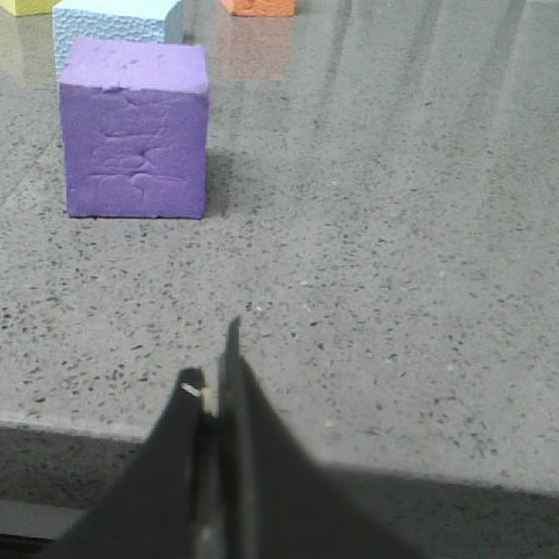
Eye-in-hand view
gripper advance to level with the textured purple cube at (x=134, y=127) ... 0.148 m
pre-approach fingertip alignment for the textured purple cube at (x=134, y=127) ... Left: 0.032 m / up: 0.028 m
